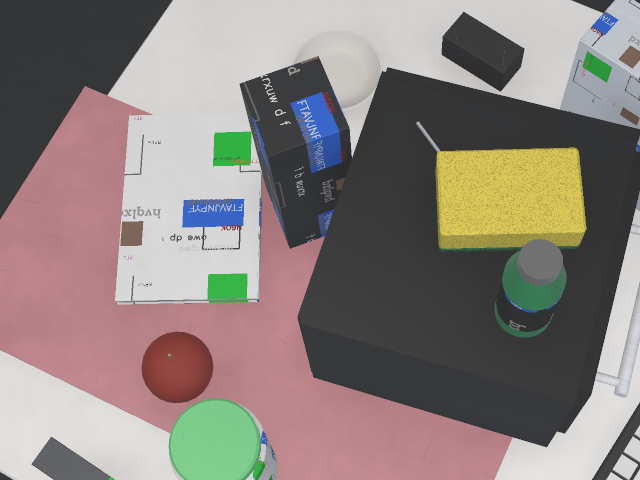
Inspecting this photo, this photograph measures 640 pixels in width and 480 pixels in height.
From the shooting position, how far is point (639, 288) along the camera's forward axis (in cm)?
94.0

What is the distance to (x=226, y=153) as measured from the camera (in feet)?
3.60

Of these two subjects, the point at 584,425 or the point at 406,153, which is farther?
the point at 584,425

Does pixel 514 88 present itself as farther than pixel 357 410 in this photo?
Yes

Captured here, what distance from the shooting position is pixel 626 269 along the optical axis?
1.04 m

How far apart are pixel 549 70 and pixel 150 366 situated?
50.6 centimetres

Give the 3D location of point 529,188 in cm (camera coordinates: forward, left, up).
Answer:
(85.5, -16.4, 4.0)

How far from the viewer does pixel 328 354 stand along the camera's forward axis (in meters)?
0.92

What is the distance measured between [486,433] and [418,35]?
426 mm

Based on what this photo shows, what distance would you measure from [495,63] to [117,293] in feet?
1.43

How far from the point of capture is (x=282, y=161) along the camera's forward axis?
0.90 m

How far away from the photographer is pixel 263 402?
100.9 cm

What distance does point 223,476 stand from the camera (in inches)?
33.90

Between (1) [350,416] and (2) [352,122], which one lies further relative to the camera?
(2) [352,122]

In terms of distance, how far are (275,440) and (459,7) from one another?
49.7 centimetres

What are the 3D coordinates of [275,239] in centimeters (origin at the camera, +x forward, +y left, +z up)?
(107.0, 4.4, 0.0)

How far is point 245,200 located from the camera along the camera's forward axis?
1075mm

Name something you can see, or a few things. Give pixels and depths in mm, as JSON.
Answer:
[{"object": "bowl", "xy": [345, 64], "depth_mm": 1139}, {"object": "book", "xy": [190, 211], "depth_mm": 1075}]
